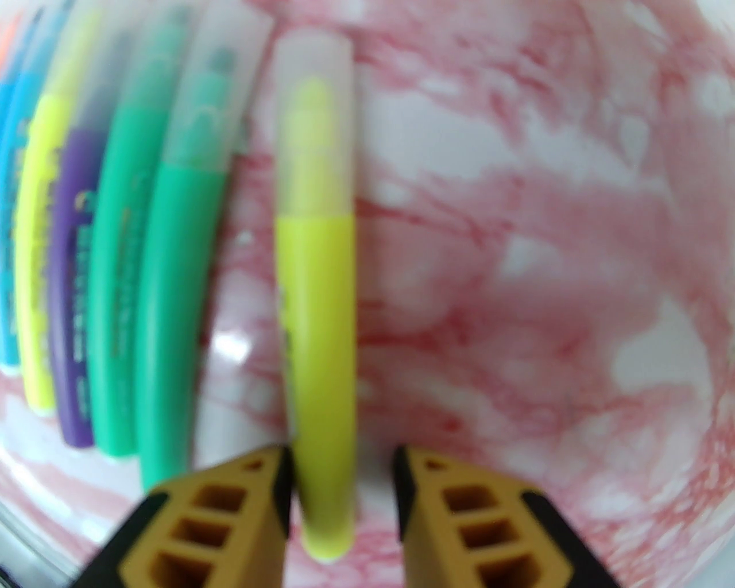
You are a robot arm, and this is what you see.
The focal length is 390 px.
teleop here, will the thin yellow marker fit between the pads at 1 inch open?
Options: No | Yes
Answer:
Yes
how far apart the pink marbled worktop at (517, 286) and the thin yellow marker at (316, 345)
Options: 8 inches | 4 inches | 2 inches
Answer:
2 inches
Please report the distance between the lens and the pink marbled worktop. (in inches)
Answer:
3 inches
